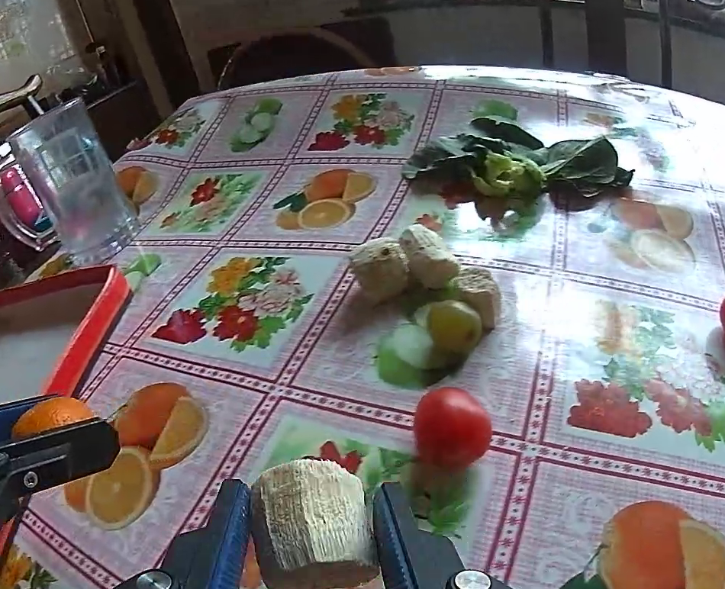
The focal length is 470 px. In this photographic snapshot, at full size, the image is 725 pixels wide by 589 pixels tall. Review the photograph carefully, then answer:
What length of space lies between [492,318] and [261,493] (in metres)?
0.162

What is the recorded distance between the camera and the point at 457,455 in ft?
0.554

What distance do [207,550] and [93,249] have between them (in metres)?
0.395

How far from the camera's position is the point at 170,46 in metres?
1.587

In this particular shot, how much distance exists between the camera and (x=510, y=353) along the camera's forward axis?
0.737 ft

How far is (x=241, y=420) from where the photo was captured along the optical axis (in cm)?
21.6

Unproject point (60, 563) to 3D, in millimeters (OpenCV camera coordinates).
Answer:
(-140, 122, 159)

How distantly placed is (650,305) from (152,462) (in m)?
0.282

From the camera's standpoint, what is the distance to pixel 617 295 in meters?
0.244

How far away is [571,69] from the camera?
1.206 m

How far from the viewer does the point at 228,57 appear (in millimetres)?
1724

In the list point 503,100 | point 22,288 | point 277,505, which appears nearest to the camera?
point 277,505

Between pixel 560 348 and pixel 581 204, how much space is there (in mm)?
143

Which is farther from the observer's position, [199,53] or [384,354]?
[199,53]

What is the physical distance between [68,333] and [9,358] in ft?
0.205

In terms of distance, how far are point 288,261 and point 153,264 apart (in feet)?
0.422

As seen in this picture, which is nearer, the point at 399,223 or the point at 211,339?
the point at 211,339

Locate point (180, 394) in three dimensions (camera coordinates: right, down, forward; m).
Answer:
(-0.099, 0.053, 0.237)

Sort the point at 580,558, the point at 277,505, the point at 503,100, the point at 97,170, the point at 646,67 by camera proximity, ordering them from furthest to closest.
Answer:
1. the point at 646,67
2. the point at 503,100
3. the point at 97,170
4. the point at 580,558
5. the point at 277,505

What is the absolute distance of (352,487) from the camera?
0.110m

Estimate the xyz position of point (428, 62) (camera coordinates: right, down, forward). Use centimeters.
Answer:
(24.4, -81.3, 148.7)

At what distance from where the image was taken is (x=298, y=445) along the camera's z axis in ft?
0.656

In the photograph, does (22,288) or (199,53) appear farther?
(199,53)
